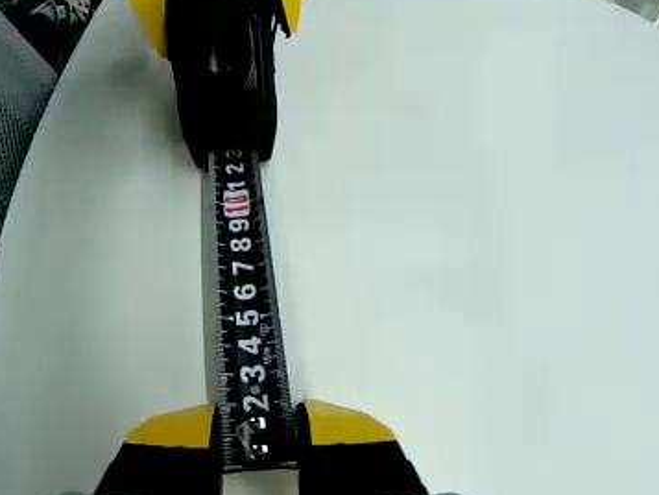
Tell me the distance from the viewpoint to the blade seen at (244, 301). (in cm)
Relative to the camera, the blade seen at (244, 301) sits at a depth of 13.3 cm.
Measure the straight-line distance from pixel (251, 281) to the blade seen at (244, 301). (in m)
Straight-line distance, pixel (251, 281) to the blade seen at (244, 301): 0.009 m.
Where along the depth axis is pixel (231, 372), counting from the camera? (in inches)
From where the picture was taken, pixel (231, 372) is about 4.7 in away.
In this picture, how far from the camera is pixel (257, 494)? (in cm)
Relative to the camera, pixel (257, 494) sits at a depth of 11.2 cm.
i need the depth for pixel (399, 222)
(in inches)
Pixel (399, 222) sits 6.9 in from the camera.
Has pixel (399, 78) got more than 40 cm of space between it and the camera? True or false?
false
